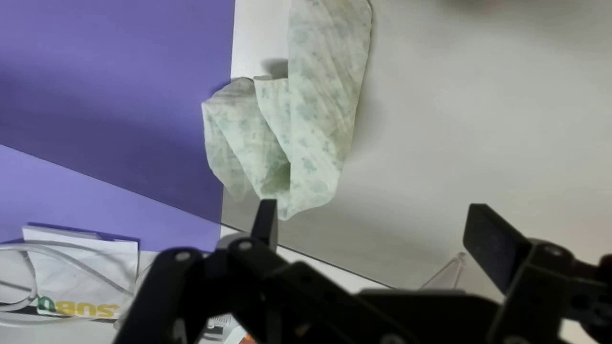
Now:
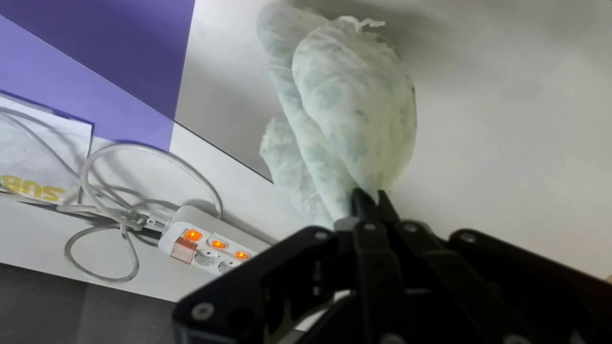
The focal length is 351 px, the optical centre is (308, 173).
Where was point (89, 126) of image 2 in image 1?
[134, 243]
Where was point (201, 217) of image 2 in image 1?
hidden
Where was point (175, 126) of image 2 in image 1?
[222, 228]
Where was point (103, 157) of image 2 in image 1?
hidden
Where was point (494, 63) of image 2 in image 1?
[578, 106]
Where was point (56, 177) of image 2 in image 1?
[109, 296]
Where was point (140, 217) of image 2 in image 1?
hidden
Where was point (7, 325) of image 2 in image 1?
out of view
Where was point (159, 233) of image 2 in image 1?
[219, 328]
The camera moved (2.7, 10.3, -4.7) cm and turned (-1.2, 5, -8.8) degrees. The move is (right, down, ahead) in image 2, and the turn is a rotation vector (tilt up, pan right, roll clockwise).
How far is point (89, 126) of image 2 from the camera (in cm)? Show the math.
In image 1: (134, 243)
Lens distortion: small
Without the rotation = (134, 243) rotated by (1.2, -5, 8.8) degrees = (86, 208)
Disparity in y = 208 - 126 = 82 px
Pixels from centre = 208 - 173 = 35 px
Depth = (focal length × move down - pixels from centre × move ahead) / disparity = (351 × 10.3 - 35 × (-4.7)) / 82 = (3615.3 - (-164.5)) / 82 = 3779.8 / 82 = 46.1 cm
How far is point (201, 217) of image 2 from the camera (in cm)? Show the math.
In image 1: hidden, so can't triangulate
Depth by eye ≈ 53.2 cm
